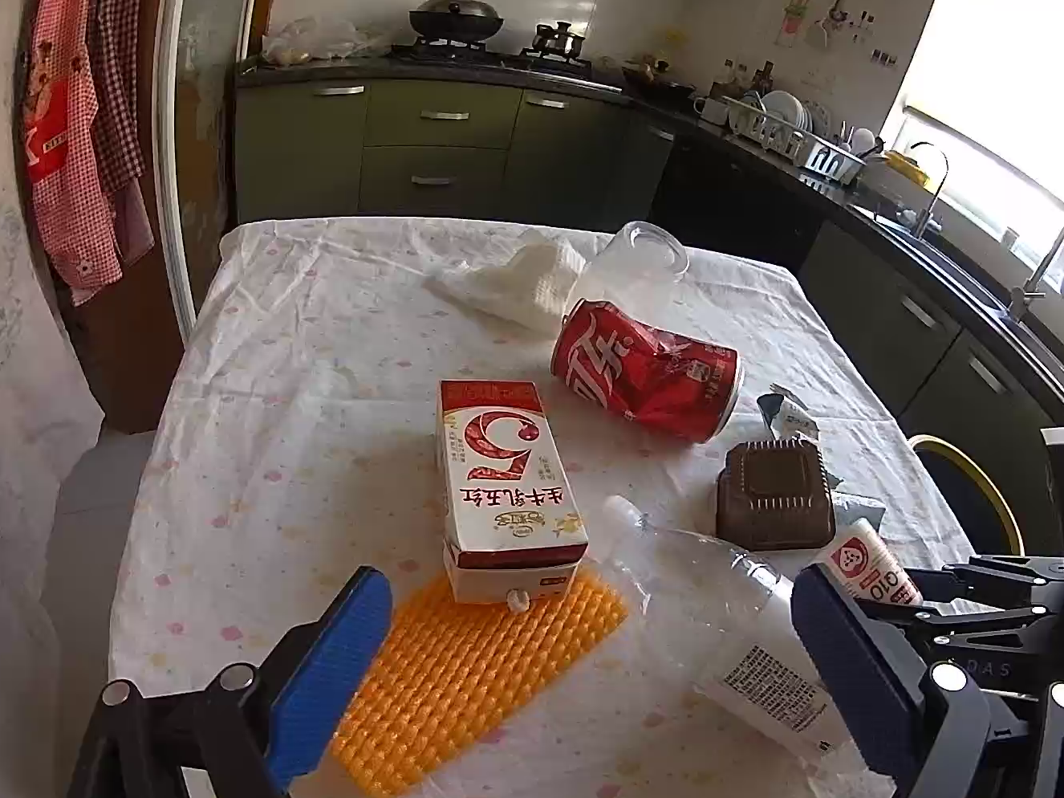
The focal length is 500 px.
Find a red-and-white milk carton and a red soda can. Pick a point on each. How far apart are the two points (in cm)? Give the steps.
Red-and-white milk carton: at (516, 540), depth ~ 18.0 cm
Red soda can: at (668, 381), depth ~ 28.3 cm
Gap across the image ~ 10.2 cm
Depth gap = 28.3 - 18.0 = 10.3 cm
Straight-line distance = sqrt(gap across the image**2 + depth gap**2) = sqrt(10.2**2 + 10.3**2) = 14.5 cm
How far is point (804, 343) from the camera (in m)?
0.485
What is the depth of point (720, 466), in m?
0.314
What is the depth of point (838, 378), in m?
0.452
